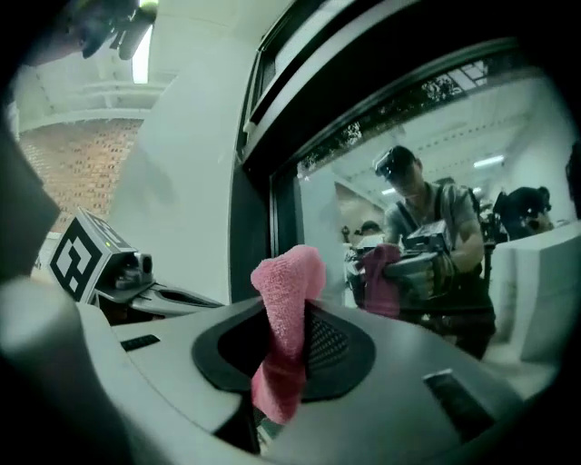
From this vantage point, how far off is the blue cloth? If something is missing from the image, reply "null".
null

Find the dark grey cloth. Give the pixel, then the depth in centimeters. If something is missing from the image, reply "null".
null

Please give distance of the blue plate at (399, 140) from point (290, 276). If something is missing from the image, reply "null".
null

